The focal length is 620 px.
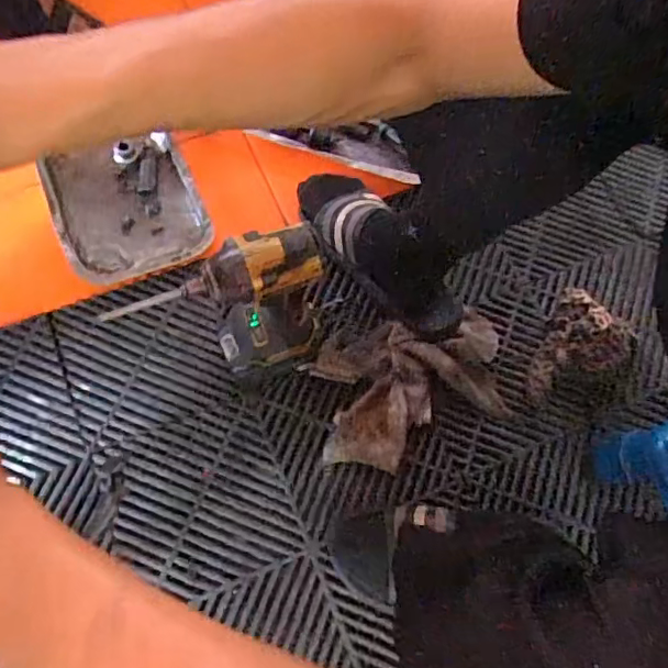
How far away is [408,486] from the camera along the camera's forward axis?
72.7 cm

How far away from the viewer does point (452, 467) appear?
0.744m

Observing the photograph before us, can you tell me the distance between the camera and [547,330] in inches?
32.28

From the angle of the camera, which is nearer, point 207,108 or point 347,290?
point 207,108

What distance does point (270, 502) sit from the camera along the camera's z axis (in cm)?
71.9

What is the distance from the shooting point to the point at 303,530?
0.707 m

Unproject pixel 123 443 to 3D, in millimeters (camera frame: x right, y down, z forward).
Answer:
(-252, 131, 736)

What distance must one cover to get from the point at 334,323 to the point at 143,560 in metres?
0.357

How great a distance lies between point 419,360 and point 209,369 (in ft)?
0.866

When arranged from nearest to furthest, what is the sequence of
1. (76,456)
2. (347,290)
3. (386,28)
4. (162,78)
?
(162,78)
(386,28)
(76,456)
(347,290)

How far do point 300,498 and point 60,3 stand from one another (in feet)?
2.703

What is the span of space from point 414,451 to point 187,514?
0.906 feet

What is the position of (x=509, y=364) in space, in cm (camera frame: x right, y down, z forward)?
(22.8, 3.9, 80.1)

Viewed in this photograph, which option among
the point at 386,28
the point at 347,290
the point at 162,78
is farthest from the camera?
the point at 347,290

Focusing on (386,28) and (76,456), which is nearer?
(386,28)

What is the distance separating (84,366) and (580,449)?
627mm

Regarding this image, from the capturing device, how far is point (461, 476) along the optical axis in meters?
0.741

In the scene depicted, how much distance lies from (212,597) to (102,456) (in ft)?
0.681

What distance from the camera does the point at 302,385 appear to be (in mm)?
768

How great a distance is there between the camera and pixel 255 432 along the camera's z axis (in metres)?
0.750

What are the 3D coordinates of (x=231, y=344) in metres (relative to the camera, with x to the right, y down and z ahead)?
(-0.121, 0.012, 0.727)

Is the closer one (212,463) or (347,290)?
(212,463)

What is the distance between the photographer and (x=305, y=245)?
22.16 inches
